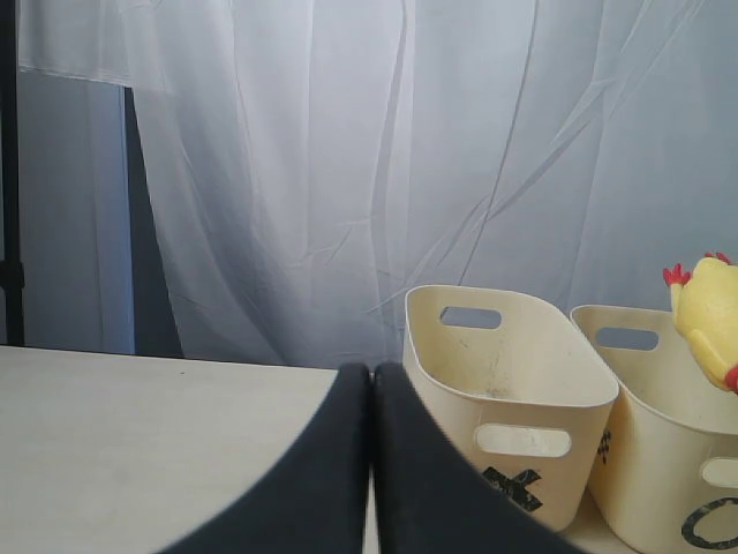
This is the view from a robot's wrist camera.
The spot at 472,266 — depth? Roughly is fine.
I'd say 85 centimetres.
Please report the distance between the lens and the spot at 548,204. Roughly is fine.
It's 81 centimetres away.
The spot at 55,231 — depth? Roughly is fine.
103 centimetres from the camera.
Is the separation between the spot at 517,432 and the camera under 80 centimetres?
yes
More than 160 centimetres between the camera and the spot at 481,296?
no
